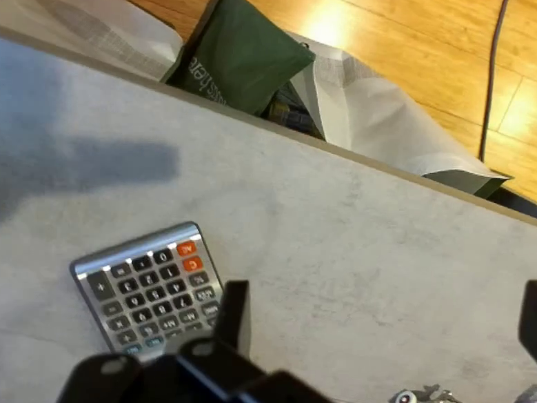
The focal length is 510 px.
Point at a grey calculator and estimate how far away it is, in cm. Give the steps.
Position in the image: (147, 282)
Edges: (94, 317), (214, 268)
Size in pixels = √((214 - 94)² + (317 - 268)²) = 130 px
Actual size ≈ 10.0 cm
Depth = focal length · actual size / size in pixels = 510 · 10.0 / 130 = 39.2 cm
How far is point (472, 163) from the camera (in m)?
0.811
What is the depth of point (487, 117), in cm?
126.5
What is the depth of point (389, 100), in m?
0.967
